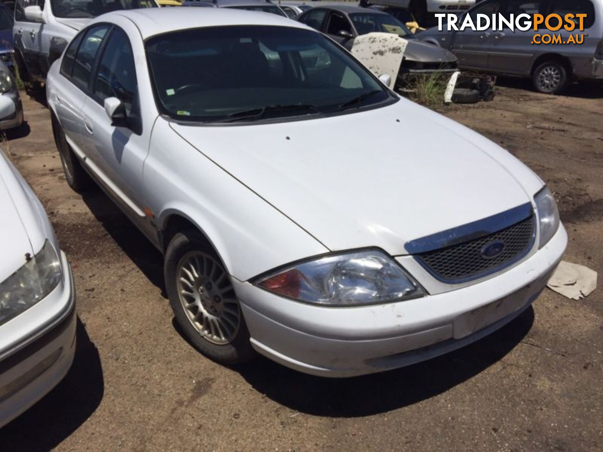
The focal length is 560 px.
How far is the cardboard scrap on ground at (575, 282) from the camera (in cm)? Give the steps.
Edge pixels: (555, 270), (594, 290)
Actual size ≈ 27.7 cm
Apparent size = √((594 - 555)² + (290 - 270)²) = 44 px
Distance from the camera = focal length × actual size / apparent size = 560 × 27.7 / 44 = 352.5 cm
